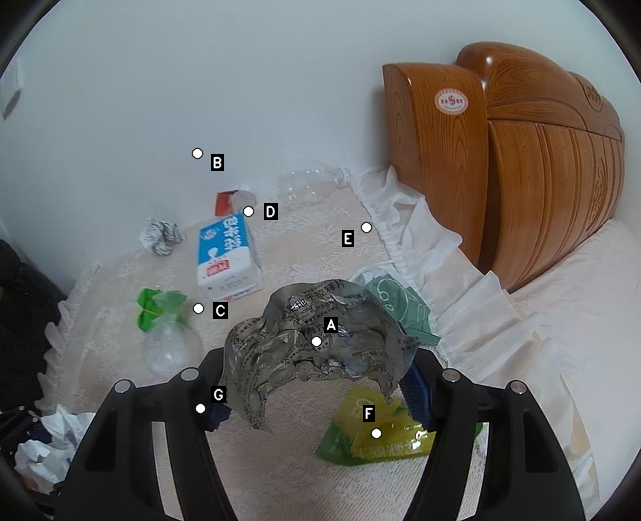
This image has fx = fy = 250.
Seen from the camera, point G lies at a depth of 6 cm.
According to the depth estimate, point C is 26 cm from the camera.
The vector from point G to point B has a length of 37 cm.
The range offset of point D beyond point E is 8 cm.
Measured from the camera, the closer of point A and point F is point A.
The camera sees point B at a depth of 32 cm.
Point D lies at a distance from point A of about 34 cm.
